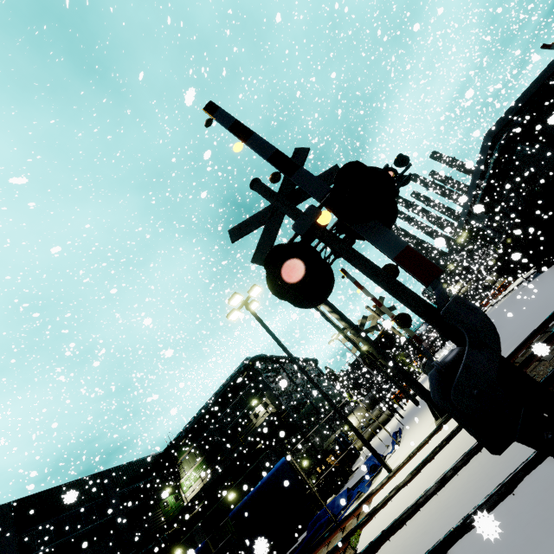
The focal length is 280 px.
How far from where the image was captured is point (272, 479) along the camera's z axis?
12586 mm

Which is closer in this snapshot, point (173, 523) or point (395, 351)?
point (173, 523)

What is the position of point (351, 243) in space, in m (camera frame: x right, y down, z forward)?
(3.98, -1.77, 14.73)

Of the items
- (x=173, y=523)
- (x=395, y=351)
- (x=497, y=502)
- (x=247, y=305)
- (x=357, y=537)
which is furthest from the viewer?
(x=395, y=351)

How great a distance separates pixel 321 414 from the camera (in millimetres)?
35188

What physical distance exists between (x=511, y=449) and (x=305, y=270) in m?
4.66

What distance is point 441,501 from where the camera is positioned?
5082 millimetres

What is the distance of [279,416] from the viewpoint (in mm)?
29312

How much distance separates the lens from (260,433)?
2933cm

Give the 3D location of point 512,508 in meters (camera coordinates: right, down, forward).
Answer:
(2.86, 2.82, 3.37)

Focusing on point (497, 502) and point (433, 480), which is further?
point (433, 480)

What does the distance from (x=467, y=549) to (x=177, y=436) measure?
37.9m

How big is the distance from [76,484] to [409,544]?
32.7 m

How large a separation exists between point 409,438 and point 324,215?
1317cm

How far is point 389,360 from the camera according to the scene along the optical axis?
37.8 feet

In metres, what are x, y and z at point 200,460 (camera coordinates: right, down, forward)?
(-8.88, 21.33, 32.12)

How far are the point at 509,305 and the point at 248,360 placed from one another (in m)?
26.8

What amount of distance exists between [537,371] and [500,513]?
16.5ft

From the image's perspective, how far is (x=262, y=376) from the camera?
3172 cm

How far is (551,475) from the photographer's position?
10.7 feet

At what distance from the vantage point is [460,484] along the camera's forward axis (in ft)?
16.4

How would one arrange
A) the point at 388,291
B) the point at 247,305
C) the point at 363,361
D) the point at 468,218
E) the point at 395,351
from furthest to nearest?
the point at 395,351 → the point at 468,218 → the point at 247,305 → the point at 363,361 → the point at 388,291

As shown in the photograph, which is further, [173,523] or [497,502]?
[173,523]
